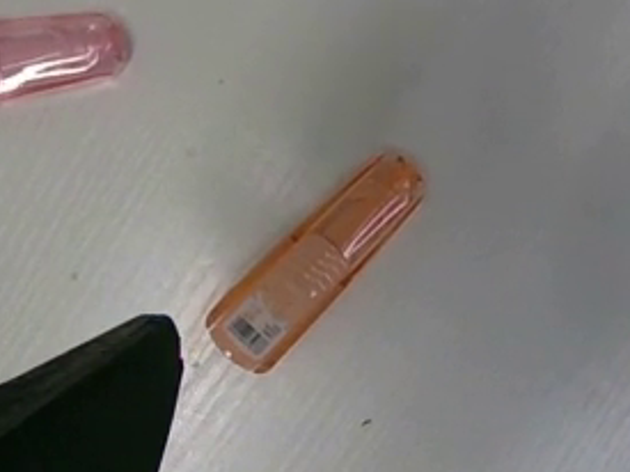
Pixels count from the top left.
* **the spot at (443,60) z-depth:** 0.298 meters
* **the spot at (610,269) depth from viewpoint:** 0.300 meters
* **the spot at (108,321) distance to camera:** 0.307 meters
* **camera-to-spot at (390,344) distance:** 0.304 meters
